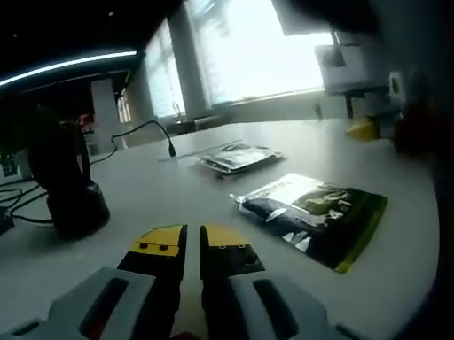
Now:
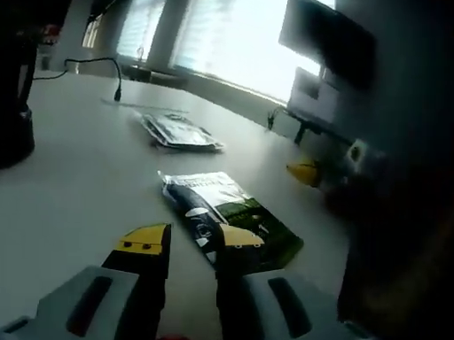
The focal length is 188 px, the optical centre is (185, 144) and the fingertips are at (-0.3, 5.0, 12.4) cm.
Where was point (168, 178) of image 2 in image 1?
[242, 197]
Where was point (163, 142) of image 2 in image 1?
[227, 171]
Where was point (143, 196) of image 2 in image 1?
[222, 219]
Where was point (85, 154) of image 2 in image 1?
[159, 205]
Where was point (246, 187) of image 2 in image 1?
[316, 176]
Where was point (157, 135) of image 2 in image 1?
[219, 167]
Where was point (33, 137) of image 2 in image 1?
[106, 205]
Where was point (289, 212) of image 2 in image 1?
[365, 177]
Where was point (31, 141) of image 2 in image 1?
[105, 209]
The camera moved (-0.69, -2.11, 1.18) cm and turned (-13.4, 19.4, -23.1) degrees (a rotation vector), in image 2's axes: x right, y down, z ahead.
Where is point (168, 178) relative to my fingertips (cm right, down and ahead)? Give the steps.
Same point in image 1: (242, 197)
Lens distortion: too large to triangulate
Estimated depth: about 22.3 cm
Right of the camera = (x - centre x) * depth / focal length = (168 - 185) * 22.3 / 188 = -2.0 cm
Down from the camera = (y - centre y) * depth / focal length = (178 - 144) * 22.3 / 188 = 4.0 cm
Offset = (right, down, depth) - fingertips = (-2.0, 4.0, 22.3) - (-0.3, 5.0, 12.4) = (-1.7, -1.0, 9.9) cm
Between the fingers? no
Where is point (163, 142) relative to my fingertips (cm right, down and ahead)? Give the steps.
Same point in image 1: (227, 171)
Lens distortion: too large to triangulate
Estimated depth: about 31.2 cm
Right of the camera = (x - centre x) * depth / focal length = (163 - 185) * 31.2 / 188 = -3.7 cm
Down from the camera = (y - centre y) * depth / focal length = (142 - 144) * 31.2 / 188 = -0.3 cm
Offset = (right, down, depth) - fingertips = (-3.7, -0.3, 31.2) - (-0.3, 5.0, 12.4) = (-3.4, -5.3, 18.8) cm
Between the fingers? no
